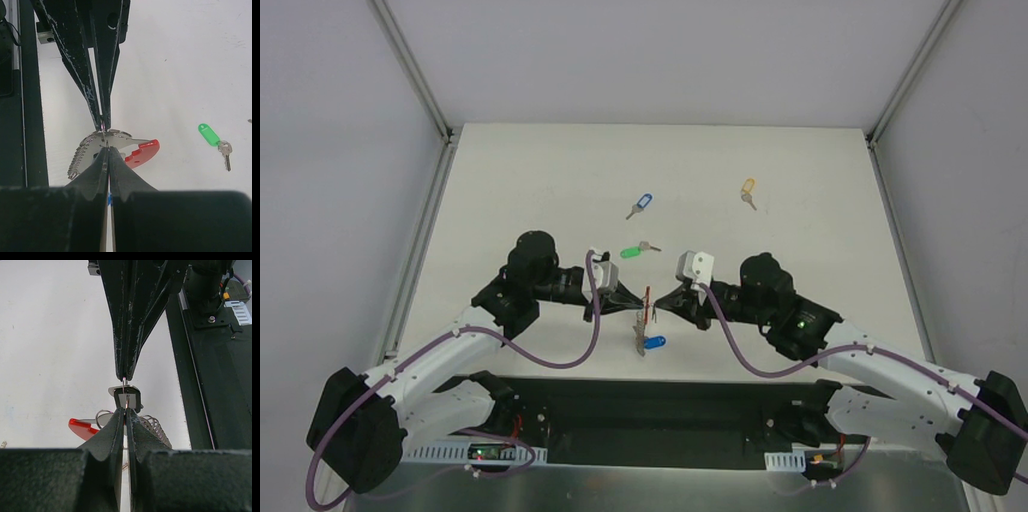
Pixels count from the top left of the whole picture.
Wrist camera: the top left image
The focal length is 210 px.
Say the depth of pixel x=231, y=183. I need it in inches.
About 13.8 inches
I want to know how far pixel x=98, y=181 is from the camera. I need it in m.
About 0.085 meters
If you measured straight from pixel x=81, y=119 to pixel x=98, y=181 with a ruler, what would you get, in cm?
About 29.3 centimeters
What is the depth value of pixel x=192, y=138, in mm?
About 379 millimeters
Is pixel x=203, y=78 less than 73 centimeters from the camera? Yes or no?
Yes
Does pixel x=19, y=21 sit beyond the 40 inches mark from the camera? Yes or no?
No
